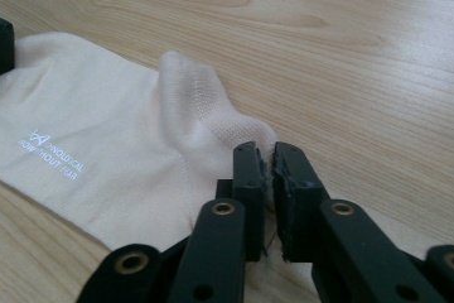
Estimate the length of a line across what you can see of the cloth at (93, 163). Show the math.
Actual size ≈ 8.2 cm
Endpoints: (61, 216), (152, 69)
Size in the image = √((152 − 61)² + (216 − 69)²) = 173 px
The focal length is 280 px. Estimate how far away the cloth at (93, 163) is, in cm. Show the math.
Distance from the camera = focal length × actual size ÷ size in the image = 280 × 8.2 ÷ 173 = 13.3 cm
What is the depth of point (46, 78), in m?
0.149
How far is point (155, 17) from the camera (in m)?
0.170
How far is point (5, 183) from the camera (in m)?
0.121
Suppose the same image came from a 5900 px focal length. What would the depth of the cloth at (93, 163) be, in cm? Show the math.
Distance from the camera = focal length × actual size ÷ size in the image = 5900 × 8.2 ÷ 173 = 279.7 cm
